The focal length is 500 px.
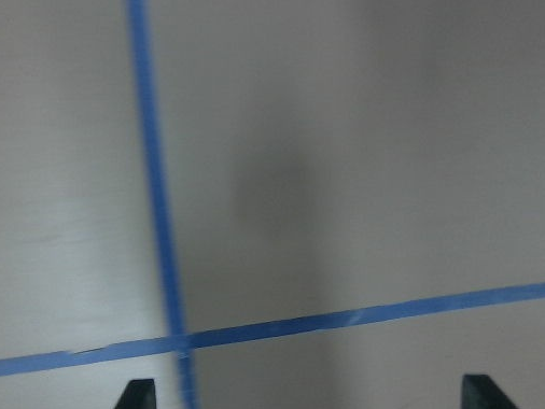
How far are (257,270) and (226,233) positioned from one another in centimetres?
2.9

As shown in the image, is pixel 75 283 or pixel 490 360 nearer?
pixel 75 283

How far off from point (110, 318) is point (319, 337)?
123 mm

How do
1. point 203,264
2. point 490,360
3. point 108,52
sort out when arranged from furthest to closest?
point 490,360, point 203,264, point 108,52

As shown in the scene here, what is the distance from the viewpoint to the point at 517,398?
0.31 meters

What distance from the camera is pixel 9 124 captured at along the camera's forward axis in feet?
0.88

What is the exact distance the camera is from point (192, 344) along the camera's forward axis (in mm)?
293

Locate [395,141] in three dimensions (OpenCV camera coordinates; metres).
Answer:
(0.070, -0.036, 0.283)

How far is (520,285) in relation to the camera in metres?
0.30

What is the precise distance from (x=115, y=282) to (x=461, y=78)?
0.743ft

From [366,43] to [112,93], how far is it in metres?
0.14

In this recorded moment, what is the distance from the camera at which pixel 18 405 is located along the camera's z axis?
291mm

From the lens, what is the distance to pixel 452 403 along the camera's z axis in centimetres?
31.0

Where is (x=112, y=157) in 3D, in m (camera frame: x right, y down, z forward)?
(-0.088, -0.026, 0.273)

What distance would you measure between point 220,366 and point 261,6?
20.5 cm

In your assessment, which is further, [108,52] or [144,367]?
[144,367]

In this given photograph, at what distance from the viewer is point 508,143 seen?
0.29m

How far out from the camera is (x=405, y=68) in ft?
0.91

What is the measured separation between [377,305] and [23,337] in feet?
0.68

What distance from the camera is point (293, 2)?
10.54 inches

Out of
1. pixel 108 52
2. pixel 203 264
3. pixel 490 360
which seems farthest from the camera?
pixel 490 360

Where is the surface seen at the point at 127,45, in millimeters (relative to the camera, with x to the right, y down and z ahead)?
(-77, -84, 265)
